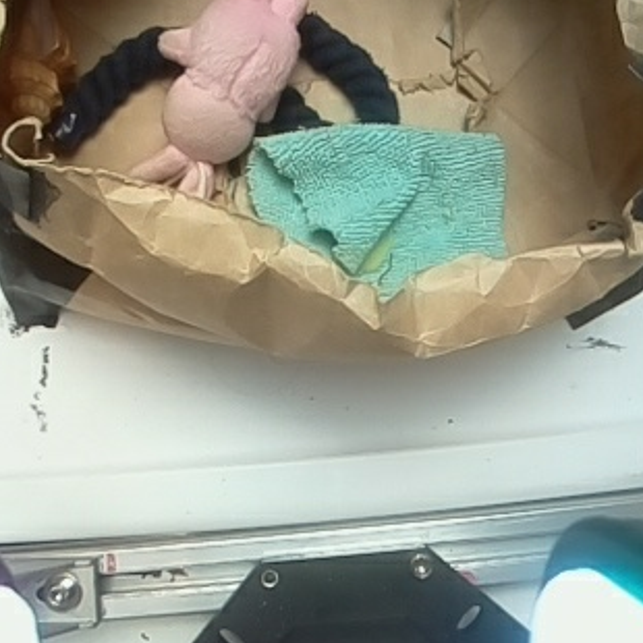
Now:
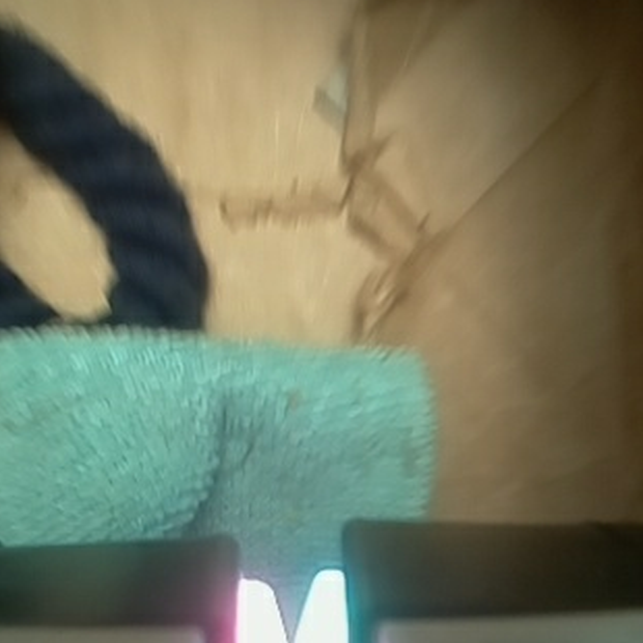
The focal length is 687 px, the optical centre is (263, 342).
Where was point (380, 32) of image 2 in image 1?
[465, 5]
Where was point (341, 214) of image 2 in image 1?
[452, 85]
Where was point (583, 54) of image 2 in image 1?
[556, 9]
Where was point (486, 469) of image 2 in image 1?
[528, 192]
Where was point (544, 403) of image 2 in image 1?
[552, 162]
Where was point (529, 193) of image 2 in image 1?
[536, 71]
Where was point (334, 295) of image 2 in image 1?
[452, 120]
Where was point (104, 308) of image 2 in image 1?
[355, 127]
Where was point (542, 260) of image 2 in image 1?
[545, 99]
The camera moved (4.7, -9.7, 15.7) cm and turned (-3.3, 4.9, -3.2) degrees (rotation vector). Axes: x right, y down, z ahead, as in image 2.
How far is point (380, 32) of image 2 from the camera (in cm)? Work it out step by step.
In image 1: (465, 5)
Lens distortion: too large to triangulate
Depth by eye ≈ 12.6 cm
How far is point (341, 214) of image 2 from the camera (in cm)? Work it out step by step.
In image 1: (452, 85)
Lens distortion: small
With the camera's turn undone = (452, 85) rotated by (3.3, -4.9, 3.2) degrees = (409, 54)
Disparity in y = 54 - 214 = -160 px
Pixels from centre = 54 - 342 = -288 px
Depth = (focal length * move down - pixels from centre * move ahead) / disparity = (687 * (-9.7) - (-288) * 15.7) / (-160) = (-6663.9 - (-4521.6)) / (-160) = -2142.3 / (-160) = 13.4 cm
